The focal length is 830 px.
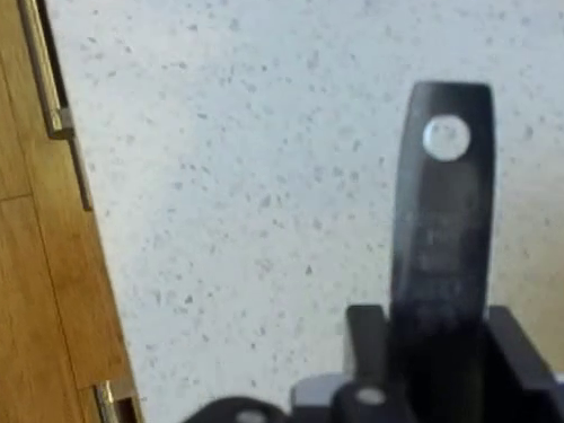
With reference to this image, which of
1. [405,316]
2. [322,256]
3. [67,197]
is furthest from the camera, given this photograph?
[67,197]

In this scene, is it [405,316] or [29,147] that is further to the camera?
[29,147]

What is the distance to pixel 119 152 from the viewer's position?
1.039ft

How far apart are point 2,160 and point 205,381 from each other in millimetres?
1041

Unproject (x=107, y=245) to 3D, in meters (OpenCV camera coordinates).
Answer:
(-0.065, 0.013, 0.309)

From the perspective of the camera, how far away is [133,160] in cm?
31.7

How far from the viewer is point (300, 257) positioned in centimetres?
31.6

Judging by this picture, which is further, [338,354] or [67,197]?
[67,197]

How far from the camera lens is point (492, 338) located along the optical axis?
0.151m

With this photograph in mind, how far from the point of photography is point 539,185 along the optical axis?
33.5cm

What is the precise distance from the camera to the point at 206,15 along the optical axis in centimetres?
33.3

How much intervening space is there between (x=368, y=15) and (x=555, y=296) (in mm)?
135

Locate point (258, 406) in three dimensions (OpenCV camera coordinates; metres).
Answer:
(-0.003, 0.029, 0.120)

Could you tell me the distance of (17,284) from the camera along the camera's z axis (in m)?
1.220

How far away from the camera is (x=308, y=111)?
12.98 inches

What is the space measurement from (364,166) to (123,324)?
111 millimetres

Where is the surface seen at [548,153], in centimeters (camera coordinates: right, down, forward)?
(10.8, -2.3, 33.8)

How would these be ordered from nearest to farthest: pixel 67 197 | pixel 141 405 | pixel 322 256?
pixel 141 405 → pixel 322 256 → pixel 67 197

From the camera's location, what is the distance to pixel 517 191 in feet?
1.093

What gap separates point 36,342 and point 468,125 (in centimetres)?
115.2

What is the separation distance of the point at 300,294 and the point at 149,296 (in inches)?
2.24

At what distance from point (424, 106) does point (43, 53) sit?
0.290m

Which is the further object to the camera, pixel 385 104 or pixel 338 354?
pixel 385 104
